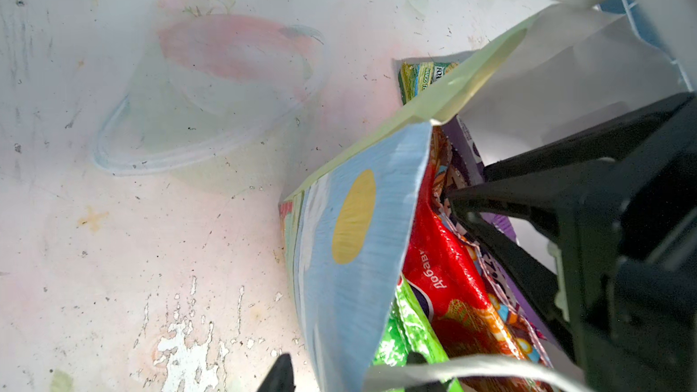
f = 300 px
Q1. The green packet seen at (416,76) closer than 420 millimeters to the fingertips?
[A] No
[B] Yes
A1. B

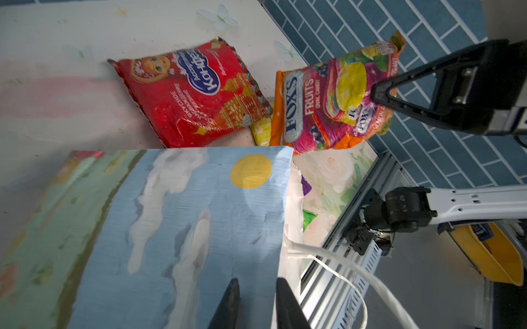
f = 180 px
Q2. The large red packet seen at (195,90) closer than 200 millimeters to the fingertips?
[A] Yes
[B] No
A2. B

